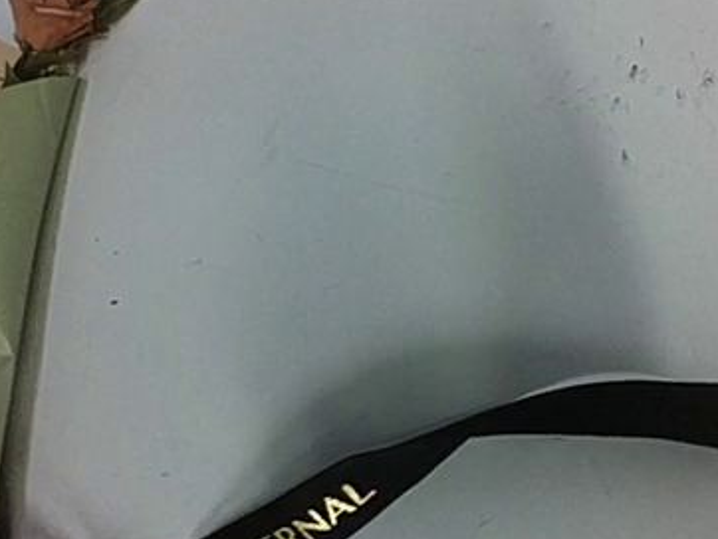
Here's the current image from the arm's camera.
Input: Taking depth into account, what's the distance between pixel 119,22 and pixel 185,205?
Output: The vector from pixel 119,22 to pixel 185,205 has a length of 11.6 centimetres.
Input: From where this photo was taken, how far away is pixel 185,205?
Output: The distance from the camera to pixel 185,205 comes out to 26.0 centimetres.
Input: Give me the range from the camera to pixel 675,286.
Output: The range from the camera to pixel 675,286 is 19.2 centimetres.
Input: Out of pixel 298,314 and pixel 119,22, which one is the farther away?
Output: When pixel 298,314 and pixel 119,22 are compared by camera distance, the farther is pixel 119,22.
Input: How far from the camera would you say pixel 371,322 is?
Output: The depth of pixel 371,322 is 22.2 centimetres.
Input: Please compare pixel 713,399 and pixel 653,58 and say which is nearer to the camera.
Output: In the comparison between pixel 713,399 and pixel 653,58, the closer to the camera is pixel 713,399.
